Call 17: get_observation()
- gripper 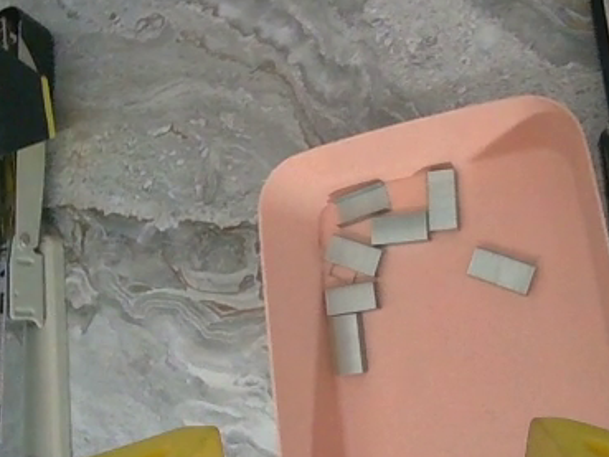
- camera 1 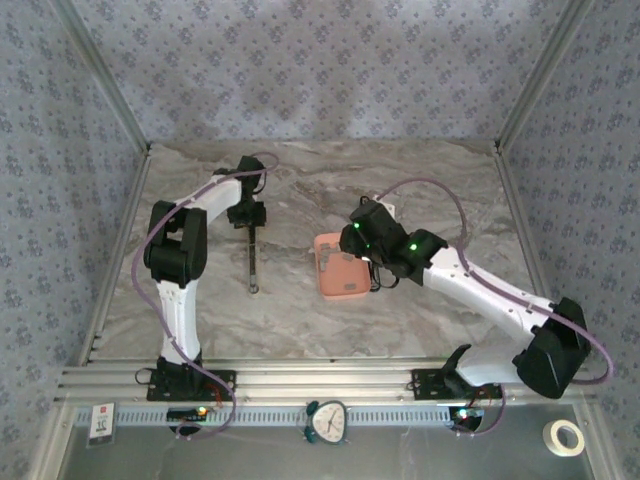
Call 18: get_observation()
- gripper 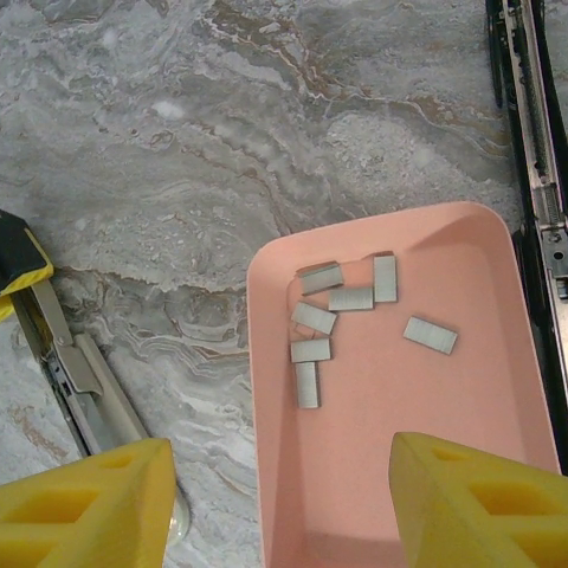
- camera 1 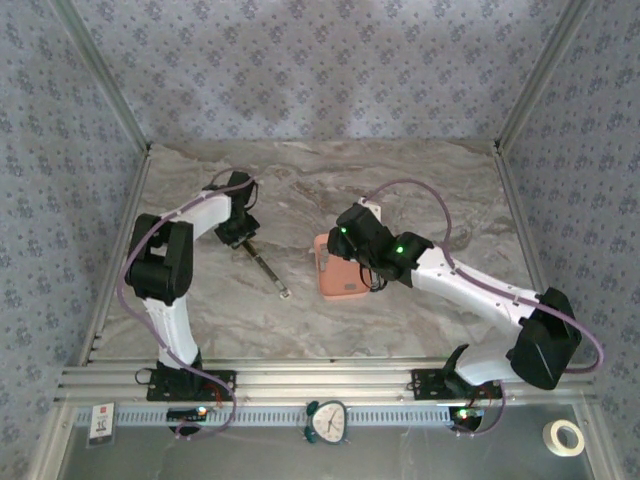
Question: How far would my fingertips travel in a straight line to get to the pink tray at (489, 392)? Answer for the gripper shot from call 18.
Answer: My estimate: 17.6cm.

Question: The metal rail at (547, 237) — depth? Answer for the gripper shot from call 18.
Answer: I'd estimate 21.6cm.

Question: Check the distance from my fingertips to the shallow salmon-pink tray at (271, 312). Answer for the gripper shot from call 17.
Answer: Distance is 16.6cm.

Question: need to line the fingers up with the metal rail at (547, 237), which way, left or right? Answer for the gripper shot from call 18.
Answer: It's right for the metal rail at (547, 237).

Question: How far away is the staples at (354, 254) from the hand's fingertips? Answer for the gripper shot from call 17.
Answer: My estimate: 19.4cm.

